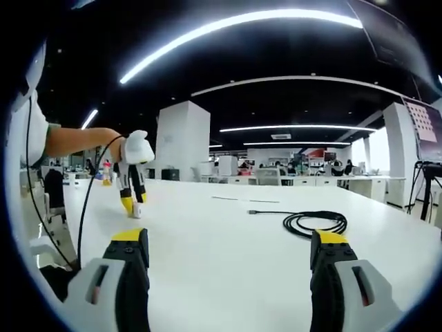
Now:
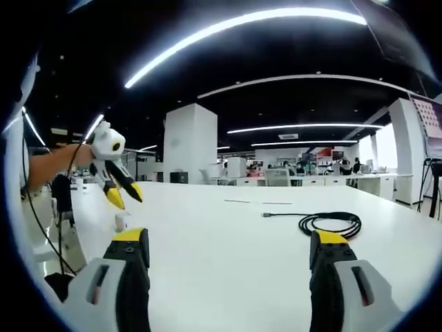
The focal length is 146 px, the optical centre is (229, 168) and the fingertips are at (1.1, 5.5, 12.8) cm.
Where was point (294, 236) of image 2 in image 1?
[282, 234]
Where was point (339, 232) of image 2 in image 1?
[325, 230]
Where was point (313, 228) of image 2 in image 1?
[298, 226]
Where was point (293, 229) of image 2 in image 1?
[278, 227]
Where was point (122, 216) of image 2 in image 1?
[116, 213]
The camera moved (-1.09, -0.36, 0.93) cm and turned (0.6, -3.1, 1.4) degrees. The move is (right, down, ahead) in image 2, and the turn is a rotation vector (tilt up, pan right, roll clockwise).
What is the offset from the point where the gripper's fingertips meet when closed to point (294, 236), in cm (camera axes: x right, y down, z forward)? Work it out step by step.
Match in image 1: (282, 234)
Lens distortion: too large to triangulate
Depth by eye ≈ 24.5 cm
Right of the camera ≈ 12.9 cm
Down from the camera ≈ 13.5 cm
Offset = (right, down, depth) − fingertips = (12.9, 13.5, 24.5) − (1.1, 5.5, 12.8) = (11.8, 8.0, 11.7) cm
Would the fingertips close on that exact spot? no
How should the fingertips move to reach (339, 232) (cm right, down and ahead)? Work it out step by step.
Match in image 1: (325, 230)
Lens distortion: too large to triangulate
Depth by eye ≈ 21.1 cm
Right of the camera ≈ 22.3 cm
Down from the camera ≈ 12.8 cm
Offset = (right, down, depth) − fingertips = (22.3, 12.8, 21.1) − (1.1, 5.5, 12.8) = (21.2, 7.3, 8.3) cm
Would the fingertips close on that exact spot? no
